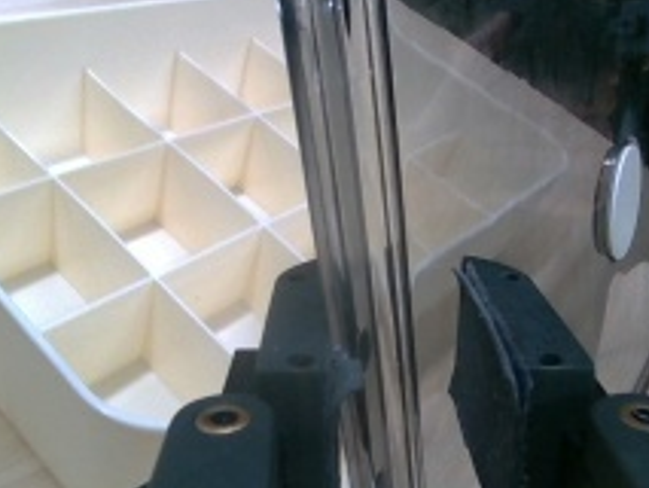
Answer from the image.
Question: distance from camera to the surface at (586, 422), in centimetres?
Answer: 7.1 cm

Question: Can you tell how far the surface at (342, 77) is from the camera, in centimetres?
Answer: 7.4 cm

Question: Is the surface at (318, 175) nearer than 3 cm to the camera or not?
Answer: no

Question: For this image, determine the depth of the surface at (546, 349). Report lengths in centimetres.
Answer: 7.6 cm

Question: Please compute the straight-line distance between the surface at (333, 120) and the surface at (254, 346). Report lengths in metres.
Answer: 0.231 m

